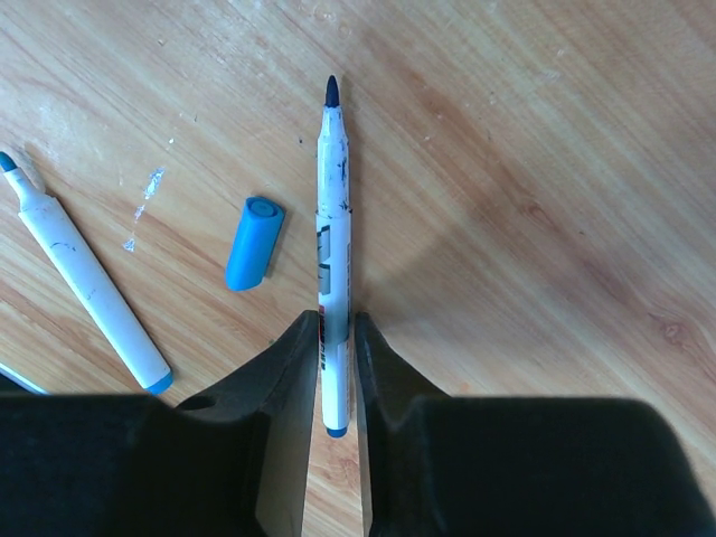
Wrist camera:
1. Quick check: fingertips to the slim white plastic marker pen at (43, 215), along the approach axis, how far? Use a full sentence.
In the gripper's forward direction, the gap from the tips to the slim white plastic marker pen at (43, 215) measures 32 mm.
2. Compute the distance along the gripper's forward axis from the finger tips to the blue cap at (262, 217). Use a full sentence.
The remaining forward travel before the fingers are even with the blue cap at (262, 217) is 12 mm.
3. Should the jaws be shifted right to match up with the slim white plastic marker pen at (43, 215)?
nope
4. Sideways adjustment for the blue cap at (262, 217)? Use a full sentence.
With respect to the gripper tips, the lateral displacement of the blue cap at (262, 217) is 21 mm left.
